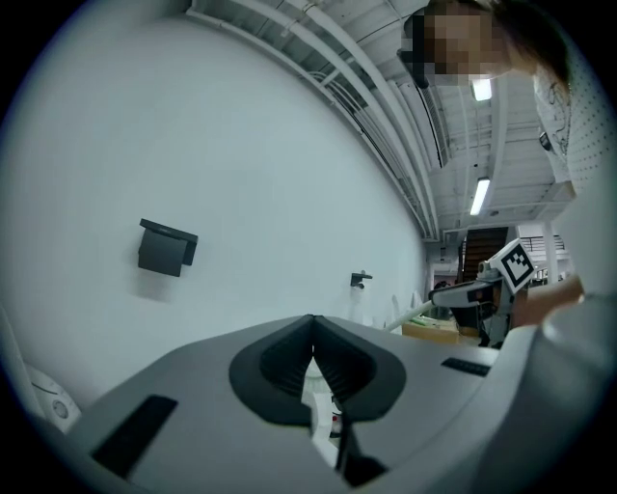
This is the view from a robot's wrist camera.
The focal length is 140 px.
Looking from the camera, how much further away is the surface at (418, 250) than the surface at (281, 226)?
Answer: The gap is 241.1 centimeters.
Looking from the camera, how much further away is the surface at (383, 231) than the surface at (215, 307)?
Answer: The gap is 106.6 centimeters.
Looking from the camera, how much further away is the surface at (432, 213) than the surface at (330, 280)?
Answer: The gap is 161.7 centimeters.
So is the surface at (333, 219) further from the camera than 40 centimeters, would you say?
Answer: yes
need distance the surface at (330, 280) to the surface at (432, 213)
Answer: It comes to 306.9 centimeters.
how far is it the surface at (215, 307) to the surface at (418, 250)
Answer: ~401.3 centimeters
